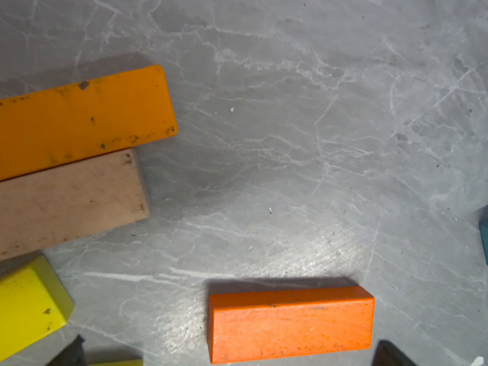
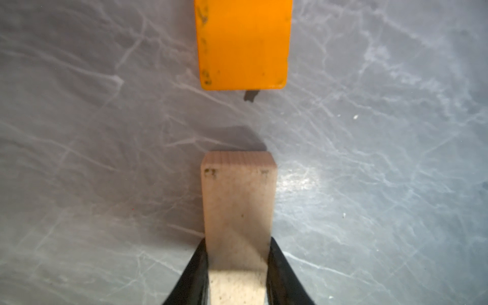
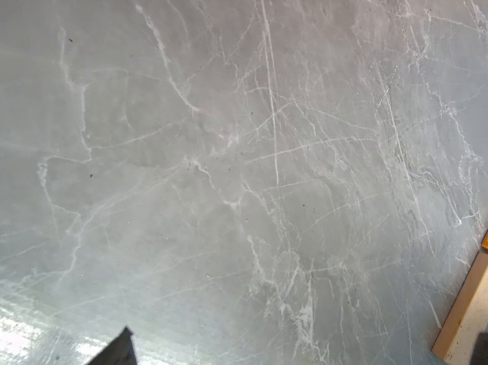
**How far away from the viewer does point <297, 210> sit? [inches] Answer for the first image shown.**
6 in.

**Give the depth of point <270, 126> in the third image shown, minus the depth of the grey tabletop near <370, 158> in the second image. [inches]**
6 in.

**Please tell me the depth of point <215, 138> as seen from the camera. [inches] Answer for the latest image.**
9 in.

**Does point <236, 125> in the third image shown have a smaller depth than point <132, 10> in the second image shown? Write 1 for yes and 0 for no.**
0

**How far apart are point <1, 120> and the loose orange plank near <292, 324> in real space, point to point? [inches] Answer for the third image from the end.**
6 in.

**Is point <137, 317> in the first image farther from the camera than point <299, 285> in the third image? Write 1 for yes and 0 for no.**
0

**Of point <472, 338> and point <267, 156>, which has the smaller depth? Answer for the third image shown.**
Point <267, 156>.

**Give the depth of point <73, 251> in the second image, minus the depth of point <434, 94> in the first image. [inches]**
-3 in.

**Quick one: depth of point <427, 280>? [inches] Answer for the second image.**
5 in.

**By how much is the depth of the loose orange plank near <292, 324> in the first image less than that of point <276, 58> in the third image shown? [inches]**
3 in.

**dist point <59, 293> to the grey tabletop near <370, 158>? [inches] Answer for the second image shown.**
7 in.

